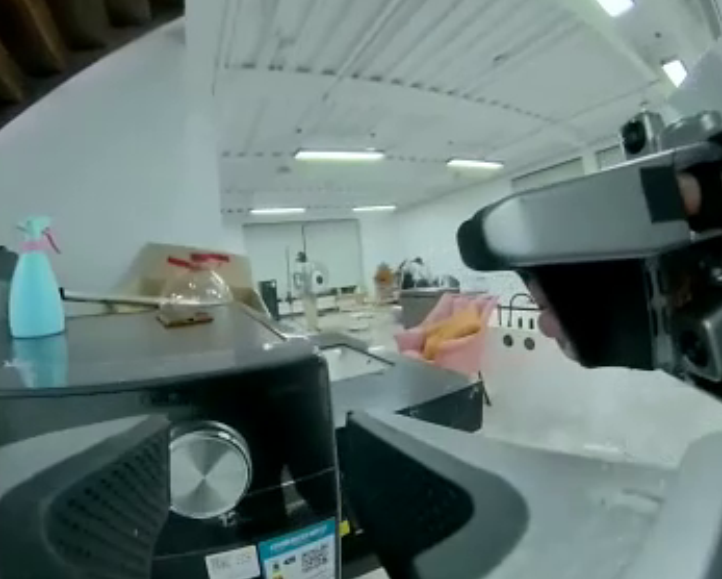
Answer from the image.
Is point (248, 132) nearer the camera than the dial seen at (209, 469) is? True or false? false
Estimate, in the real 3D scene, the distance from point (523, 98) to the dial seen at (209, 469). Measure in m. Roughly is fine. 4.43 m
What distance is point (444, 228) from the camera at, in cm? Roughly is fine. 679 cm
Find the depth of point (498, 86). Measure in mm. 3041 mm
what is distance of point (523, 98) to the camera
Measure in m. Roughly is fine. 3.34 m
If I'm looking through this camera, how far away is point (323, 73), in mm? 2461 mm
